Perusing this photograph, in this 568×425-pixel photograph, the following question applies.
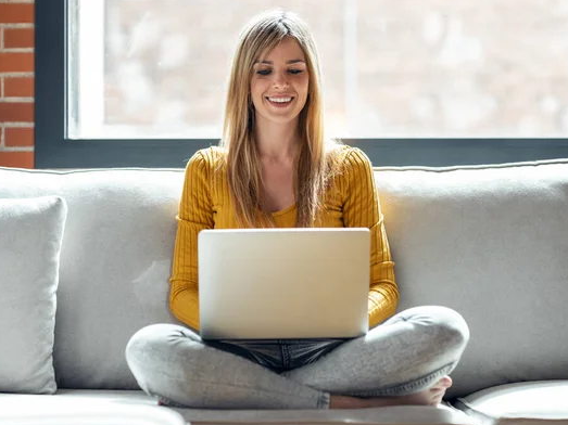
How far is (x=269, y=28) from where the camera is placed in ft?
7.47

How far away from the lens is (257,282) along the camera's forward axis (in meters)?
1.64

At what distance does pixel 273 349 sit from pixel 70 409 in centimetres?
52

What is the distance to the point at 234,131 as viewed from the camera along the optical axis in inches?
92.2

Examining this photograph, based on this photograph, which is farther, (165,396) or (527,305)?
(527,305)

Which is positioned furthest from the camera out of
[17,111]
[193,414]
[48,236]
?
[17,111]

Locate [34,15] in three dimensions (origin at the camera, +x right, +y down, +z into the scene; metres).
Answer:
(-0.79, -0.63, 2.82)

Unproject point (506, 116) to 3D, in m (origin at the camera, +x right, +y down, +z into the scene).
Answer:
(0.72, -0.31, 2.89)

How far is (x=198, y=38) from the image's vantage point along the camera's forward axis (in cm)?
290

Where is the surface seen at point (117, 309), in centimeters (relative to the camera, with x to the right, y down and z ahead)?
(-41, 24, 217)

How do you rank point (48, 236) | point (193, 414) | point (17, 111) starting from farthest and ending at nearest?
point (17, 111) > point (48, 236) > point (193, 414)

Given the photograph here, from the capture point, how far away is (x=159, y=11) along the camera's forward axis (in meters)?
2.89

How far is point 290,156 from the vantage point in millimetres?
2377

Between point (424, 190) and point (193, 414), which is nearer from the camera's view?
point (193, 414)

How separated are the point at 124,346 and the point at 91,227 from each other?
321mm

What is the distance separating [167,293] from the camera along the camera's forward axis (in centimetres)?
218

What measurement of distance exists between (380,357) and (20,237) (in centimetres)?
92

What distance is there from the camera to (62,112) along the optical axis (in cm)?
282

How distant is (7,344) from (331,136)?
1257 millimetres

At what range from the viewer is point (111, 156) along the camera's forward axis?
281 centimetres

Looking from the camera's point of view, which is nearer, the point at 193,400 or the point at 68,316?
the point at 193,400

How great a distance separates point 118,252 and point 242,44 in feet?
2.03

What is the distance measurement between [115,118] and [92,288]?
88 cm
